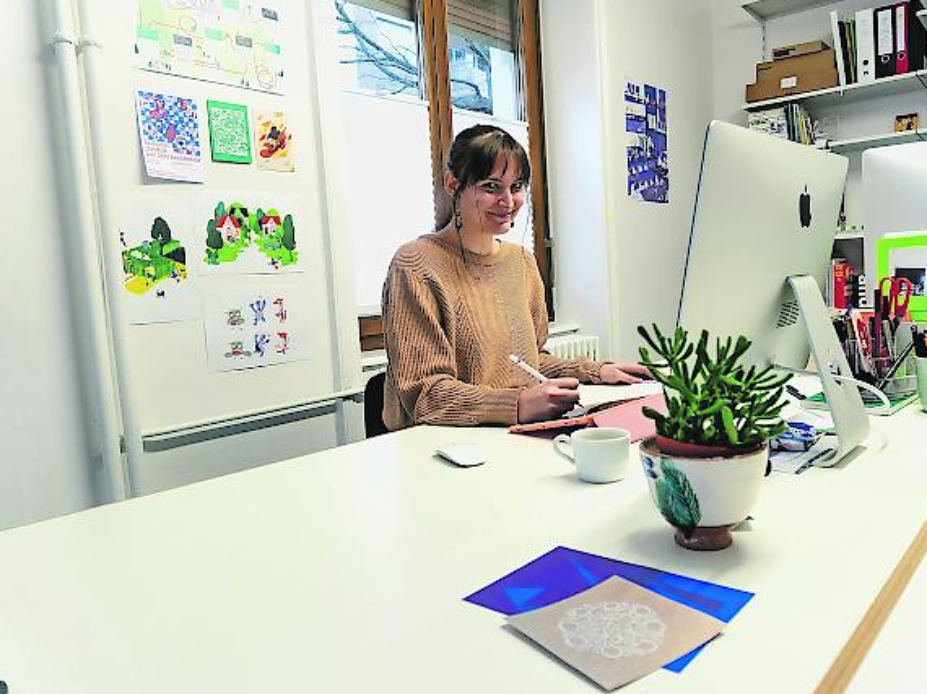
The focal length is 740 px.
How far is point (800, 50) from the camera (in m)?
3.533
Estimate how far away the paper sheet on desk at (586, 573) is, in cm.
63.5
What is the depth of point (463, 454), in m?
1.069
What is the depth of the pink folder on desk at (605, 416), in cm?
121.7
